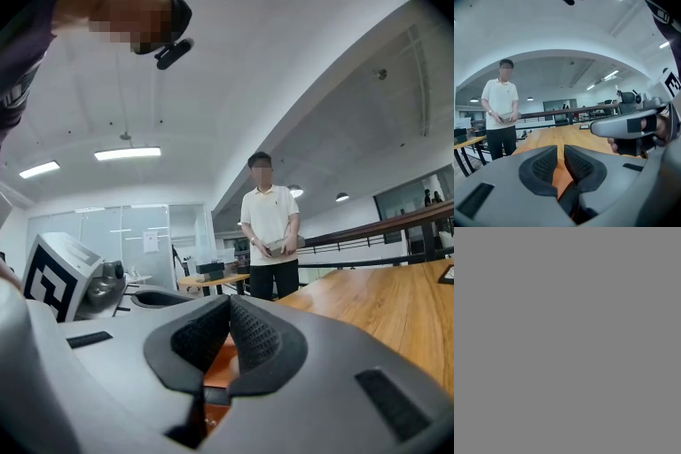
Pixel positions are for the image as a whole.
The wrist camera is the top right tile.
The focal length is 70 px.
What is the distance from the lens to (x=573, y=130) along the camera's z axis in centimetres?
78.6

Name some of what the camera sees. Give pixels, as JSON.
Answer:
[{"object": "orange container floor", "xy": [563, 177]}]

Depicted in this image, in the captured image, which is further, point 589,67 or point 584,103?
point 584,103

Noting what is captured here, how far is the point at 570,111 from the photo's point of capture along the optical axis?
1.226 meters

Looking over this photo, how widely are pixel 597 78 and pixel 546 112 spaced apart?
6.555 meters

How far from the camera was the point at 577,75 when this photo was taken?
4.981 m

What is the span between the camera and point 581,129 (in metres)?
0.806

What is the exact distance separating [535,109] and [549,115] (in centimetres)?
613.0

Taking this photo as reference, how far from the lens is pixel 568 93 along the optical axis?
23.683ft

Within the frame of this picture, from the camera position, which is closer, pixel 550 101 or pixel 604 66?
pixel 604 66

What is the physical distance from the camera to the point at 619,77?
499.5 centimetres

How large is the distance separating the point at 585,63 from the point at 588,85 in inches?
148.59

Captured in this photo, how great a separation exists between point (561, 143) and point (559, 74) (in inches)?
203.75

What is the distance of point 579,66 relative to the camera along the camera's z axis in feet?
12.756

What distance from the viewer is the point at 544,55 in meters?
1.188

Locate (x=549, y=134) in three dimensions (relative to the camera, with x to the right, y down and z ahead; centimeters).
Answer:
(-20.3, 23.2, 71.2)

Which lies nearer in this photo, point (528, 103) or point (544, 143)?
point (544, 143)

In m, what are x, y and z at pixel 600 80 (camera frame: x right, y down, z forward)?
(2.974, -2.869, 5.283)
